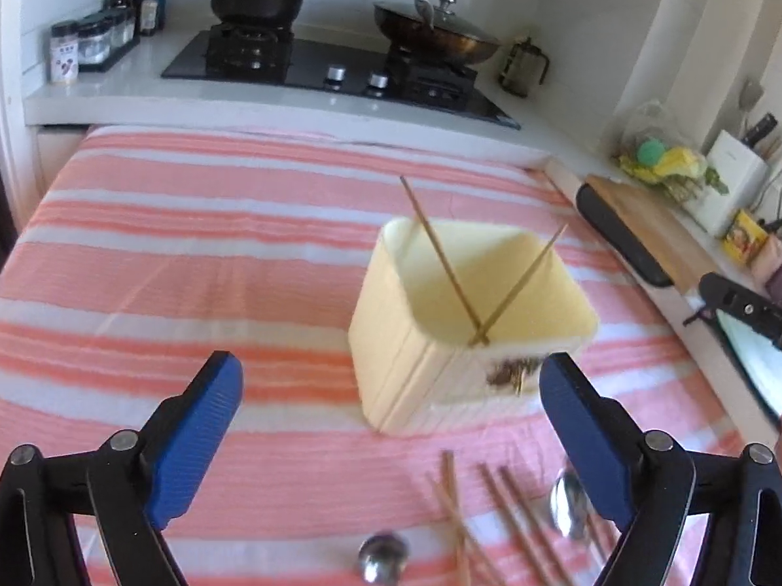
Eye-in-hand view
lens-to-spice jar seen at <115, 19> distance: 22.8in
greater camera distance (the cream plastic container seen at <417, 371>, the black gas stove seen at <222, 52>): The black gas stove
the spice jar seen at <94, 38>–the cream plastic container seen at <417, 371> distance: 30.3in
